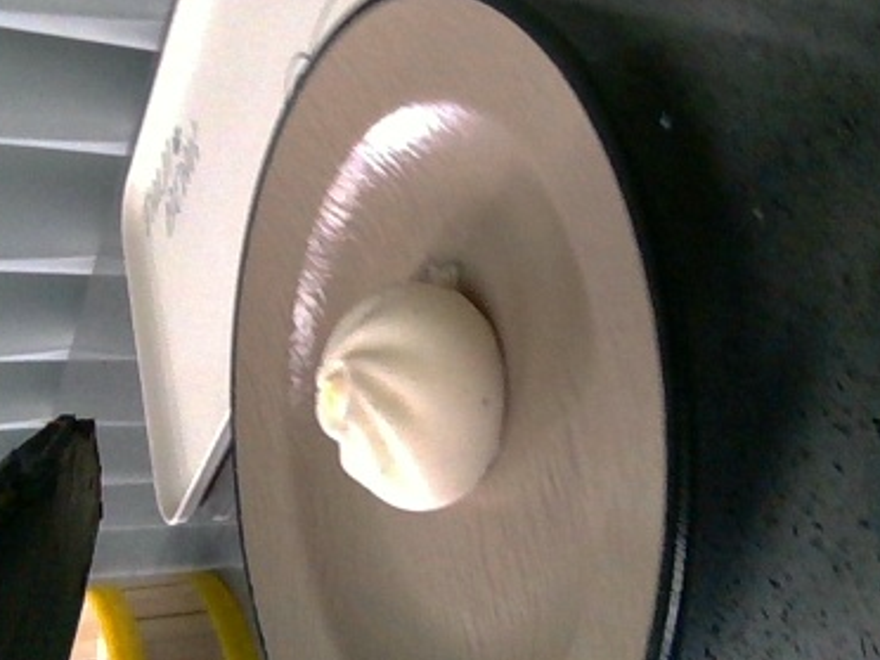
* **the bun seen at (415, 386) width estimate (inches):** 1.9
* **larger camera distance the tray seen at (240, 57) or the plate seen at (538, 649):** tray
